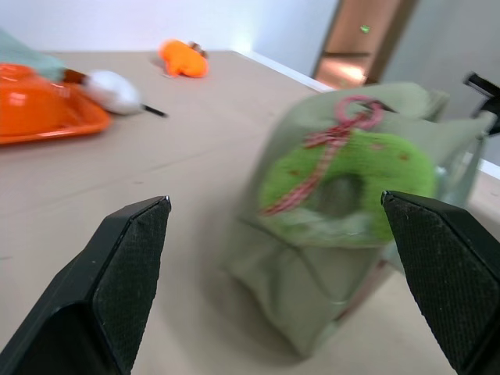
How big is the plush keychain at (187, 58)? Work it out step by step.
True span ≈ 8.7 cm
Opposite edges: (161, 57), (206, 59)
Apparent span = √((206 - 161)² + (59 - 57)²) = 45 px
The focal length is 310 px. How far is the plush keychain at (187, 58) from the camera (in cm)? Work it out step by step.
Depth = focal length · true span / apparent span = 310 · 8.7 / 45 = 59.9 cm
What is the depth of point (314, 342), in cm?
19.4
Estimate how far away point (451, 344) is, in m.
0.069
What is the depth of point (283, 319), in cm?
19.6
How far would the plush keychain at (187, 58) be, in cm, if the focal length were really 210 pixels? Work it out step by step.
Depth = focal length · true span / apparent span = 210 · 8.7 / 45 = 40.6 cm
